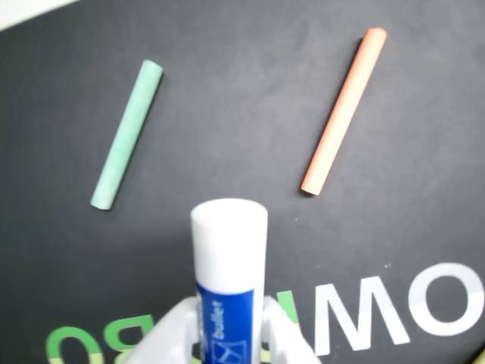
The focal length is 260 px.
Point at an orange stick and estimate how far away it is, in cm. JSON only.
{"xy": [374, 38], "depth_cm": 11.5}
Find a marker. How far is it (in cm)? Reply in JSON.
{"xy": [231, 272], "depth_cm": 8.0}
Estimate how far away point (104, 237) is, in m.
0.151
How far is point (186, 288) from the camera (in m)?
0.150
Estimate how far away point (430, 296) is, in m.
0.136
